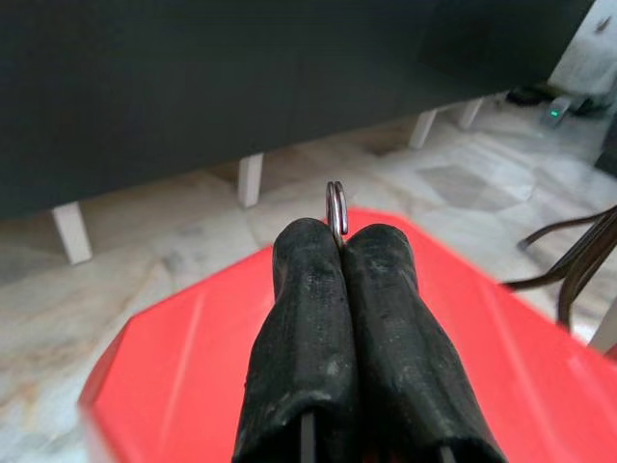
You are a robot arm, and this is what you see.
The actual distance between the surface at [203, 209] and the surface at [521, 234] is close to 896 millimetres.
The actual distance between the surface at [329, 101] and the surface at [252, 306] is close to 674 millimetres.
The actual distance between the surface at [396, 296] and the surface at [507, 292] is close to 260 millimetres.
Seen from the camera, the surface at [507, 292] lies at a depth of 287 millimetres.
